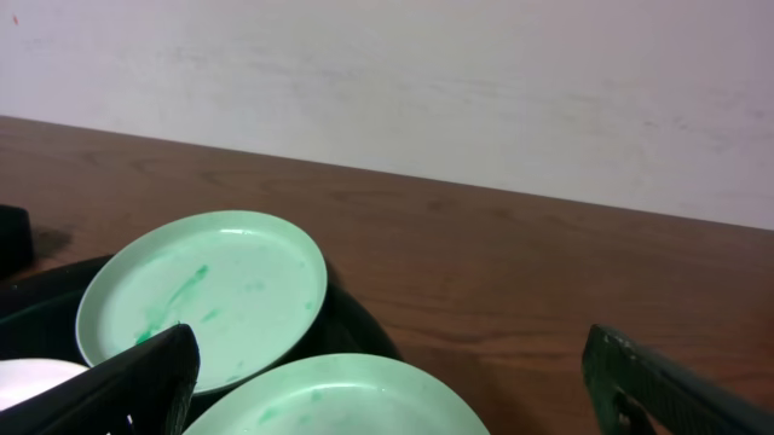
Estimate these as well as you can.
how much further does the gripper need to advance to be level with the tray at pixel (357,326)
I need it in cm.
Approx. 17.4 centimeters
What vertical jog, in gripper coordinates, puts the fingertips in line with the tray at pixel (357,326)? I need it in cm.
13.8 centimeters down
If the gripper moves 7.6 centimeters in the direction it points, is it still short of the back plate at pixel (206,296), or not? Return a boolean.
True
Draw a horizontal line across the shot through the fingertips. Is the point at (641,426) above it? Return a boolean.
False
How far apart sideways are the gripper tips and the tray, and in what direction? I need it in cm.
2.2 centimeters left
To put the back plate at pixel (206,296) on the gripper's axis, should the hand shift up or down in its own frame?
Down
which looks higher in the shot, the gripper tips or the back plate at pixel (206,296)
The back plate at pixel (206,296)
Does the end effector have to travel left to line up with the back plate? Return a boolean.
True
